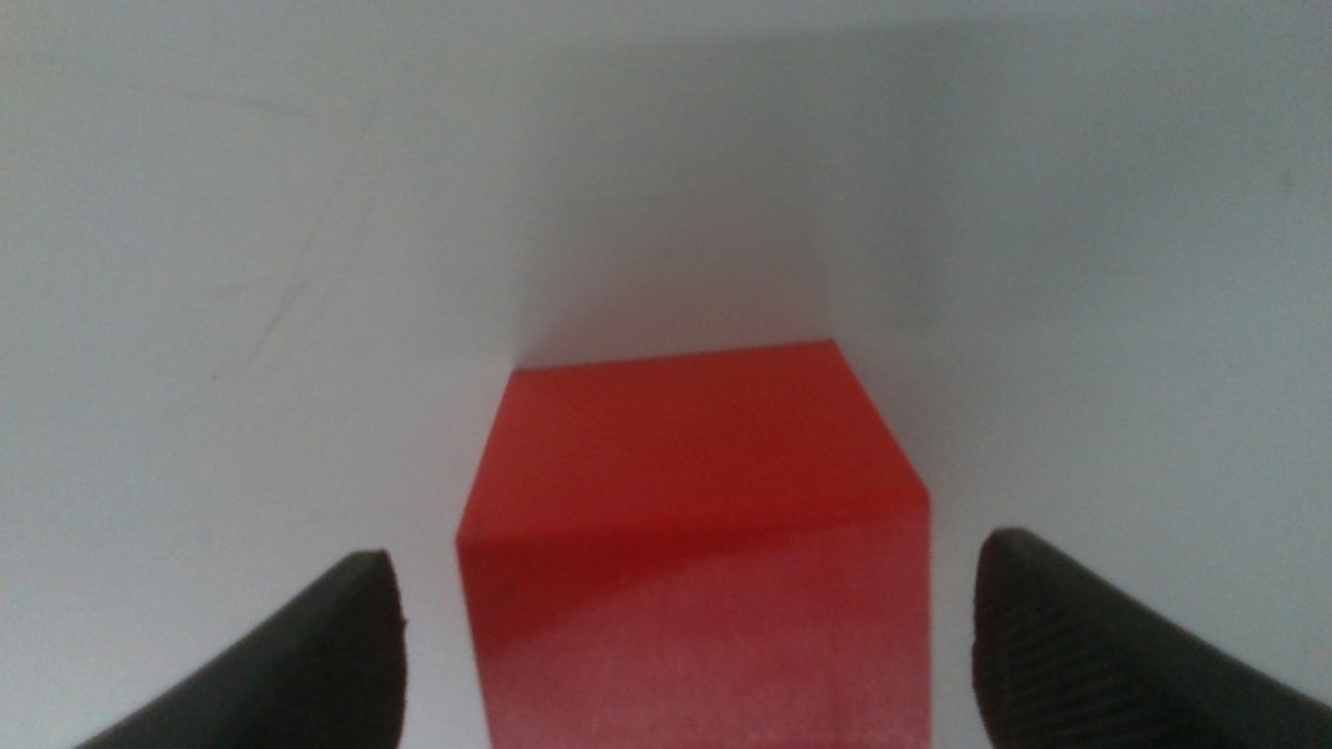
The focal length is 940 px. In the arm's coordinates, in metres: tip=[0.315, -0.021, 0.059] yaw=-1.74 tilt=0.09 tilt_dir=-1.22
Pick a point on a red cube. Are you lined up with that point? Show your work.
Red cube: pixel (698, 544)
Going straight down, the gripper lands at: (696, 620)
Error right in the picture ≈ -0.002 m
Error up in the picture ≈ 0.021 m
Picture right, in the arm's axes = (cos(yaw), sin(yaw)) = (cos(-1.74), sin(-1.74)) = (-0.168, -0.986)
Picture up, in the arm's axes = (-sin(yaw), cos(yaw)) = (0.986, -0.168)
Move = error right · picture right + error up · picture up = -0.002 · (-0.168, -0.986) + 0.021 · (0.986, -0.168) = (0.021, -0.002) m
Goal = tip + move = (0.315, -0.021) + (0.021, -0.002) = (0.336, -0.023) m
Distance to move = √(0.021² + (-0.002)²) = 0.021 m
Lined up (within 0.02 m)? 0.021 ≥ 0.02, so no
